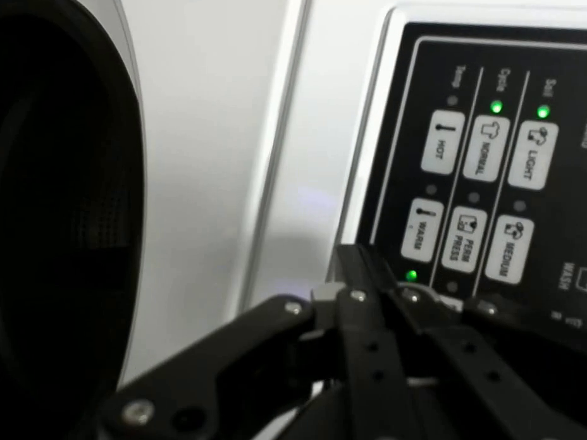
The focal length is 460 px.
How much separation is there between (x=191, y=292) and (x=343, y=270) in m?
0.102

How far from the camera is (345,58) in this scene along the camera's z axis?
19.5 cm

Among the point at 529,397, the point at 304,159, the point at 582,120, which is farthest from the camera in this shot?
the point at 304,159

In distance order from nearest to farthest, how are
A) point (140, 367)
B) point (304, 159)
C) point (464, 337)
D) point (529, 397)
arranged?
point (529, 397) → point (464, 337) → point (304, 159) → point (140, 367)

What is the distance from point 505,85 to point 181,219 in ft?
0.502

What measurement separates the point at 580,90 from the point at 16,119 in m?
0.589

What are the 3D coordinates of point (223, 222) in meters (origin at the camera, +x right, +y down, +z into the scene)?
(-0.033, 0.001, 0.219)

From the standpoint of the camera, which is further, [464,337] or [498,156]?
[498,156]

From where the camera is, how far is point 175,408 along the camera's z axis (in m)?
0.085

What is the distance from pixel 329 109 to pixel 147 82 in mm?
110

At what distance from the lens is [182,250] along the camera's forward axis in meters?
0.230

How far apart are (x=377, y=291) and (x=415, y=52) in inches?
3.94

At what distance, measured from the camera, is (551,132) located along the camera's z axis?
0.544 feet

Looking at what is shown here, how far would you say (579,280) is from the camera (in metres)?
0.162

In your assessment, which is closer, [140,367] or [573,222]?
[573,222]

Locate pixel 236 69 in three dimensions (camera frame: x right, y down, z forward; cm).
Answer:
(-2.7, -7.1, 21.9)

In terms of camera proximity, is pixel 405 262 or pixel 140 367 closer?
pixel 405 262

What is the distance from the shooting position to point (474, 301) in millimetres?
125

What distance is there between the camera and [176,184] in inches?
9.21

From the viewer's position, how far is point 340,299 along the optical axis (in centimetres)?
12.7

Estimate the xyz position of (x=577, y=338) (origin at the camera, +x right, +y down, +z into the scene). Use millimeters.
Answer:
(65, 27, 110)

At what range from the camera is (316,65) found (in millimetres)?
200

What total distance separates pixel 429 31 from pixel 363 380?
0.144 m
